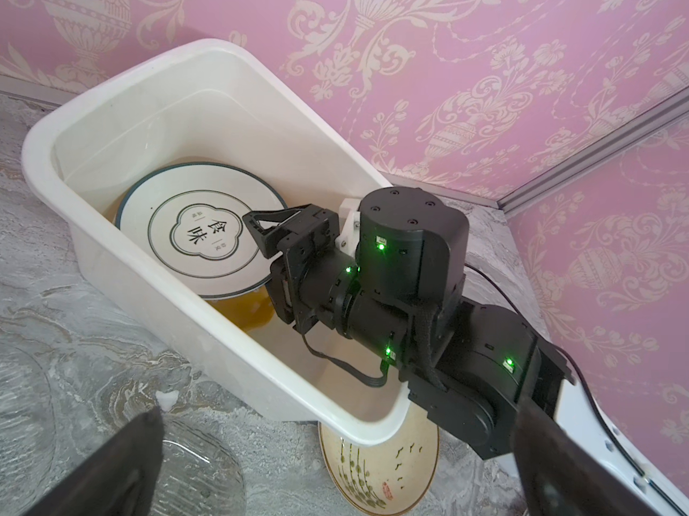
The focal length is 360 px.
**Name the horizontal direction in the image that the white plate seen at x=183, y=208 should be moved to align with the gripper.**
Right.

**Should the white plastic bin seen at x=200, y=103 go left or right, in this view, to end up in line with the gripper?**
Right.

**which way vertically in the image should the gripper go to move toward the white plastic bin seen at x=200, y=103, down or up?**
Up.

